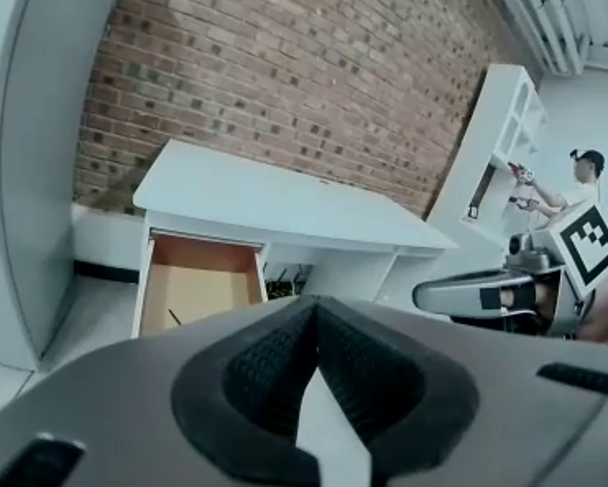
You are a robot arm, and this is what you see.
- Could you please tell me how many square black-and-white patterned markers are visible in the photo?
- There is one square black-and-white patterned marker visible.
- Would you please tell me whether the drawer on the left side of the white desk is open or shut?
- The drawer on the left side of the white desk is open.
- Depth estimate for the drawer at x=199, y=287, please. [millimetres] Format: JSON
- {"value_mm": 693}
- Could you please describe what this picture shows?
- The picture shows a tilted, wide-angle view past a dark gripper towards a white desk with a pulled-out drawer against a brick wall, with a person in a dark cap near white shelves on the right.
